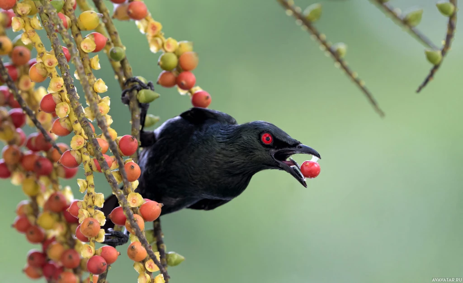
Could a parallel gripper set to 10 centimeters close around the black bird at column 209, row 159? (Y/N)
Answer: Y
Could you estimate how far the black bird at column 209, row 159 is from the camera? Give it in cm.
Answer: Approximately 53.4 centimeters.
